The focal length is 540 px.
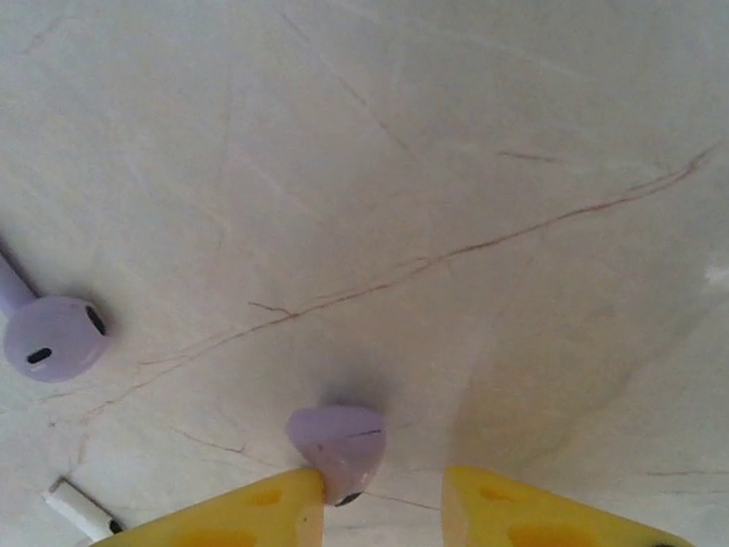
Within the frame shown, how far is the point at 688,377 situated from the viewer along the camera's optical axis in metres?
0.075

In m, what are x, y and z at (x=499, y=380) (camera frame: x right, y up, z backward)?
(0.021, -0.017, -0.084)

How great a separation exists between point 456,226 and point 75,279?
7.1 centimetres

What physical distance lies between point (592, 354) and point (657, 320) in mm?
10

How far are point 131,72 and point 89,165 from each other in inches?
0.72

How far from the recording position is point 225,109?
7.4cm

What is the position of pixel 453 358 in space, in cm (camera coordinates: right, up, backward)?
(1.4, -1.4, -8.4)

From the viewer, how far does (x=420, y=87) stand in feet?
0.216

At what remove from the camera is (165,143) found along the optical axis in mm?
79

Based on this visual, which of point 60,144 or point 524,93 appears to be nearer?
point 524,93

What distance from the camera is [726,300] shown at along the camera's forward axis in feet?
0.223

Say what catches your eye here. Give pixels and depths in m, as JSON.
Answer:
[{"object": "white earbud", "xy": [83, 509], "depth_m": 0.134}]

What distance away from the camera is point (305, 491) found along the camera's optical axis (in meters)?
0.079

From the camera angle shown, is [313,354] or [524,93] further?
[313,354]

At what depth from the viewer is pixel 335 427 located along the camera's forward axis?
0.090 m

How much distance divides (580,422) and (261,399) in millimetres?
56

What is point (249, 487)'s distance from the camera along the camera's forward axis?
8.0cm
